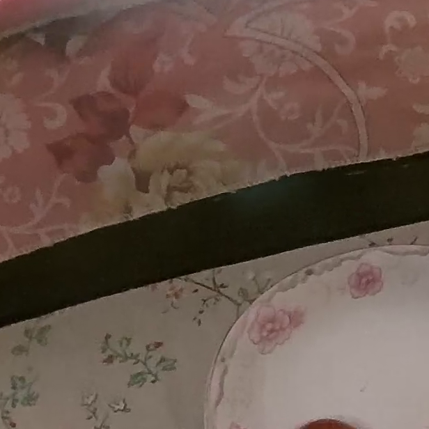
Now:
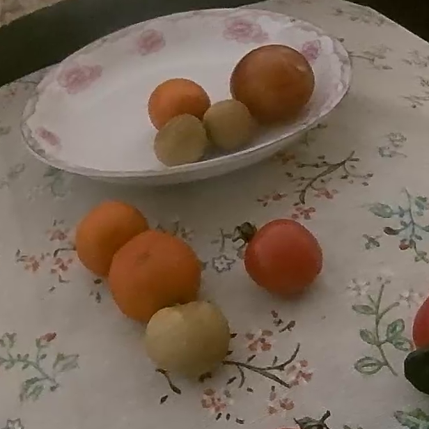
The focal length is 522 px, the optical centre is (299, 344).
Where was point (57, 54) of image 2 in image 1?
[236, 251]
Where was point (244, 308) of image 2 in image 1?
out of view
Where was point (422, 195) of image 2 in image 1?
out of view
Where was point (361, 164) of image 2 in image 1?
out of view
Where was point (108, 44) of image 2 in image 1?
[314, 278]
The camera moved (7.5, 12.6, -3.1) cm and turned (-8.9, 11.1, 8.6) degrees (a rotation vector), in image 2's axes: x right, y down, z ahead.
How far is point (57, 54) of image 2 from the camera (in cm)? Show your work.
Same point in image 1: (236, 251)
Lens distortion: too large to triangulate
Depth by eye ≈ 32.0 cm
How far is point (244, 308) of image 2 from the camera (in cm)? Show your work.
Same point in image 1: out of view, so can't triangulate
Depth by eye ≈ 20.6 cm
